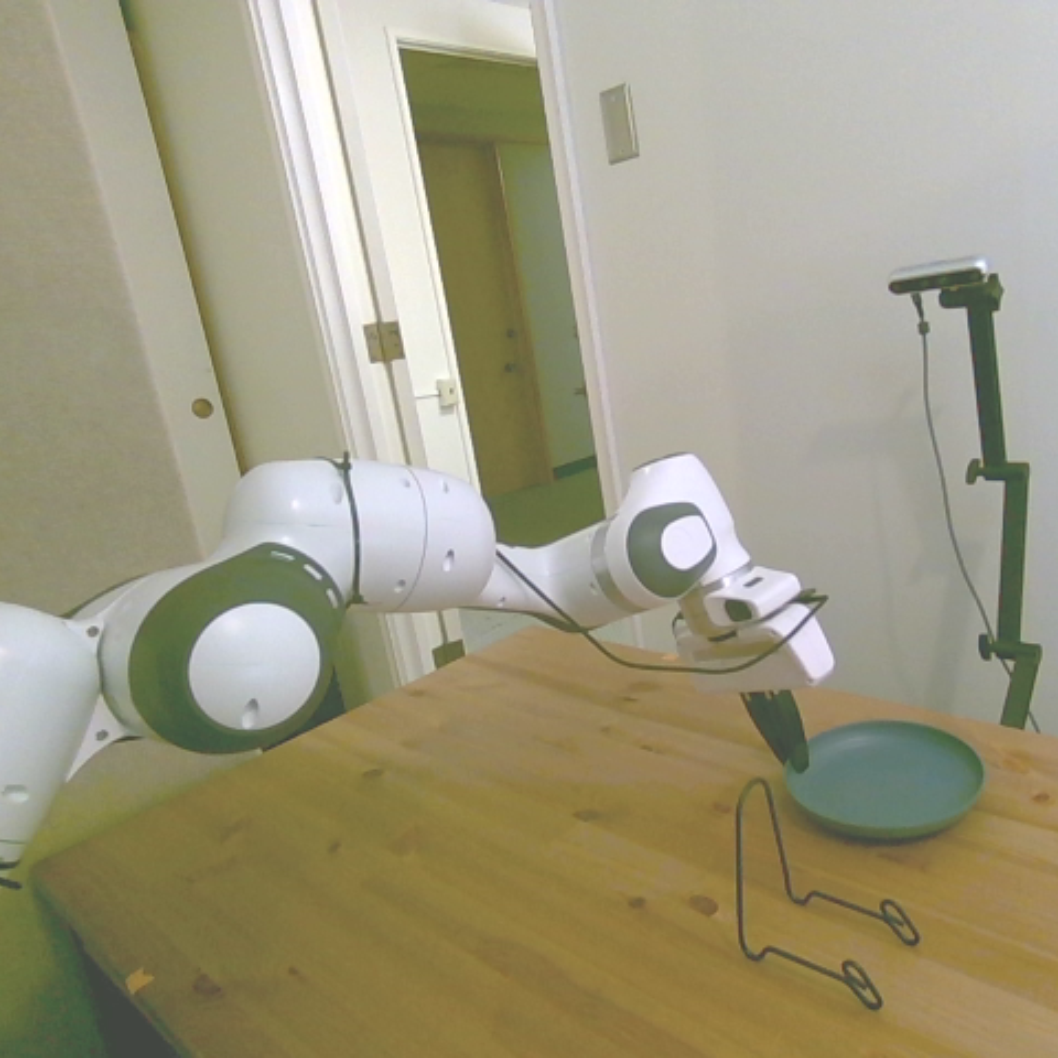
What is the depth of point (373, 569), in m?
0.571
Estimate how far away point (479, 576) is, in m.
0.634
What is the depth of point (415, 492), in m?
0.595
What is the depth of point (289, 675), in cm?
46.8
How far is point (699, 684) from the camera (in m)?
0.950
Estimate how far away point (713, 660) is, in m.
0.914
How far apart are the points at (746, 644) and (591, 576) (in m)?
0.178
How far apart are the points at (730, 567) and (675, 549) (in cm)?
9.2
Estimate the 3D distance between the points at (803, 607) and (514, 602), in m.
0.270
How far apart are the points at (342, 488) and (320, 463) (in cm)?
2.5
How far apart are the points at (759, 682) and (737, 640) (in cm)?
4.7
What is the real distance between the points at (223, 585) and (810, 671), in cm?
51.2
